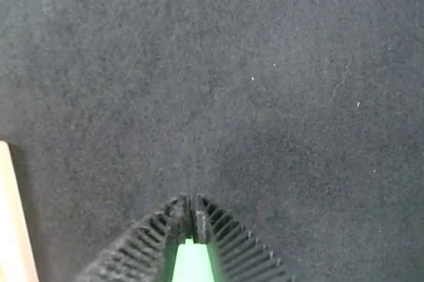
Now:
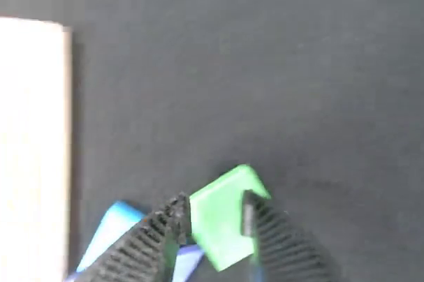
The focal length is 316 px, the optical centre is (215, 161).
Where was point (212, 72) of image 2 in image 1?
[137, 144]
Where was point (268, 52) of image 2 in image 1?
[182, 113]
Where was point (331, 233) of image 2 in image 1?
[294, 263]
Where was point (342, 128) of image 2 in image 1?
[271, 161]
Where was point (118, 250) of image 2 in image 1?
on the gripper
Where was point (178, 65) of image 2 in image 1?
[106, 146]
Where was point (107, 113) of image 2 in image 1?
[56, 204]
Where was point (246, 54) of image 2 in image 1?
[163, 120]
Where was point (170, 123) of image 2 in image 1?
[113, 199]
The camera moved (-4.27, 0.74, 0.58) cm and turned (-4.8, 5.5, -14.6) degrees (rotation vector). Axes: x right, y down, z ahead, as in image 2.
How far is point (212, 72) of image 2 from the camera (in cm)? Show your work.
Match in image 1: (137, 144)
Lens distortion: small
Without the rotation = (137, 144) rotated by (4.8, -5.5, 14.6) degrees = (114, 93)
Disparity in x = 114 - 212 = -98 px
Pixels from centre = 114 - 215 = -101 px
Depth = (focal length * move right - pixels from centre * move ahead) / disparity = (316 * (-4.27) - (-101) * 0.58) / (-98) = (-1349.32 - (-58.58)) / (-98) = -1290.74 / (-98) = 13.2 cm
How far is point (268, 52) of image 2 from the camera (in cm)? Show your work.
Match in image 1: (182, 113)
Lens distortion: small
Without the rotation = (182, 113) rotated by (4.8, -5.5, 14.6) degrees = (167, 74)
Disparity in x = 167 - 268 = -101 px
Pixels from centre = 167 - 215 = -48 px
Depth = (focal length * move right - pixels from centre * move ahead) / disparity = (316 * (-4.27) - (-48) * 0.58) / (-101) = (-1349.32 - (-27.84)) / (-101) = -1321.48 / (-101) = 13.1 cm
